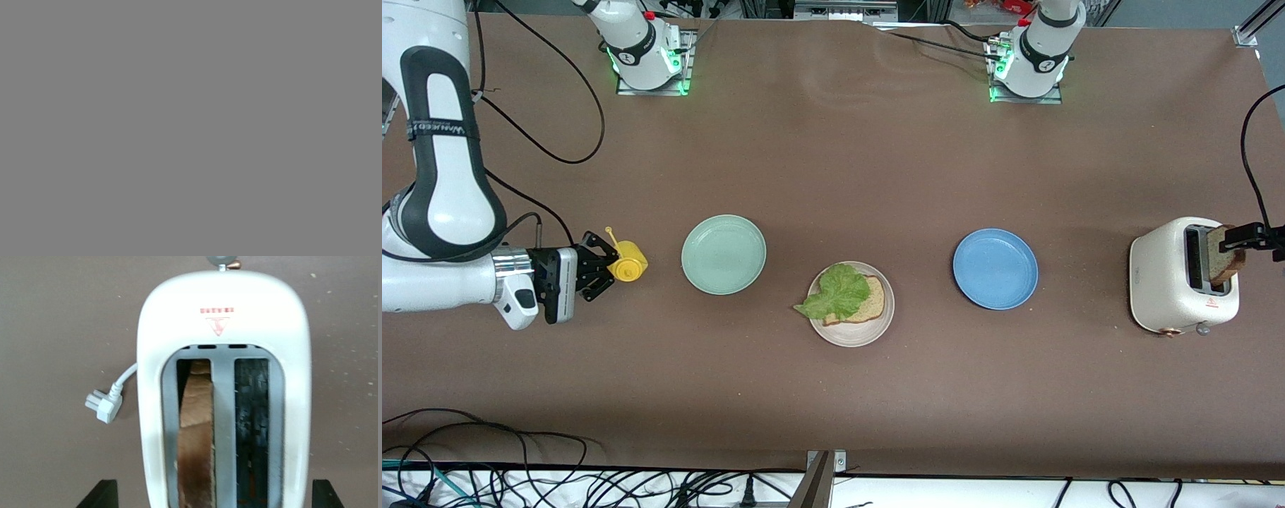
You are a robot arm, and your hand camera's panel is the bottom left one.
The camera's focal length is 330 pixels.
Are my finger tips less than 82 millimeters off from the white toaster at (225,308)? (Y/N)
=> N
